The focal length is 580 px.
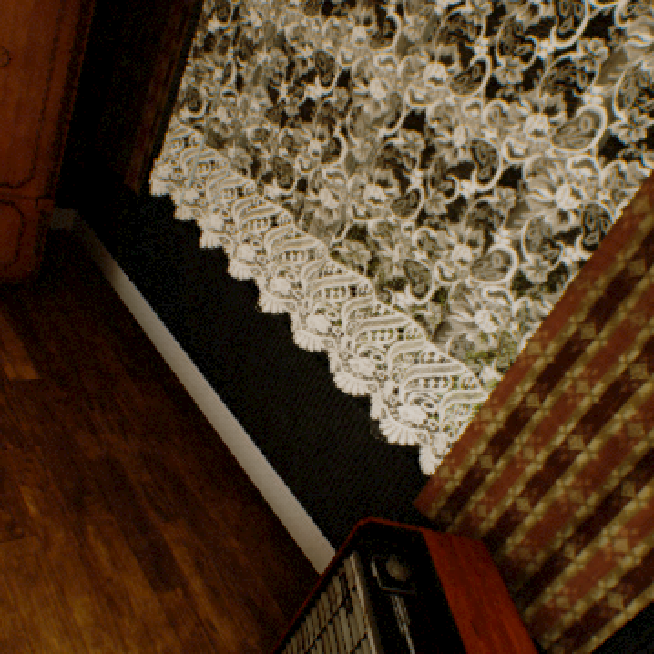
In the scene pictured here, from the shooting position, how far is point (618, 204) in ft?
6.12

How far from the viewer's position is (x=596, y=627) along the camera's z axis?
1.64 metres

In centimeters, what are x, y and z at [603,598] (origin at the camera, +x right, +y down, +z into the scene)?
(80, 79, 164)

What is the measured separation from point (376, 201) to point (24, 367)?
10.7 m

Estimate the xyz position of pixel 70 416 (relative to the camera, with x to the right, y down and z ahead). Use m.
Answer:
(-1.25, 0.44, 2.75)

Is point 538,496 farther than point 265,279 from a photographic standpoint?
No

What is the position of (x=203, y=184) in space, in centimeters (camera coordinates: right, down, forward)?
(-176, -195, 842)

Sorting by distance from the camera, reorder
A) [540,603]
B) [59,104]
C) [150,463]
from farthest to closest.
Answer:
[59,104], [150,463], [540,603]

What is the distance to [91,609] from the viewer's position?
1.97 metres

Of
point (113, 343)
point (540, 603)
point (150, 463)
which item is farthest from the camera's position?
point (113, 343)

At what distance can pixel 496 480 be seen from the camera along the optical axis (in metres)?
1.90

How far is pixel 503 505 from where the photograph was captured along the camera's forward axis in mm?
1854

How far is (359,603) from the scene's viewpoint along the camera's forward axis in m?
1.53

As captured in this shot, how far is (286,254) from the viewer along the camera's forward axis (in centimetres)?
773

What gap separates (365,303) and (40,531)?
5.50 metres

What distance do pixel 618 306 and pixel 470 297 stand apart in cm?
61

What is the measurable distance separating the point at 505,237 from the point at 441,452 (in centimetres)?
85

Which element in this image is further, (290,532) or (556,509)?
(290,532)

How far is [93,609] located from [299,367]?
1304mm

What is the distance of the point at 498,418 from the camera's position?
1894mm

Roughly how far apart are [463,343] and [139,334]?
86.1 inches

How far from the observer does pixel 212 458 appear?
2.94 meters

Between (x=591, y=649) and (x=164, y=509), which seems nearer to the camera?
(x=591, y=649)
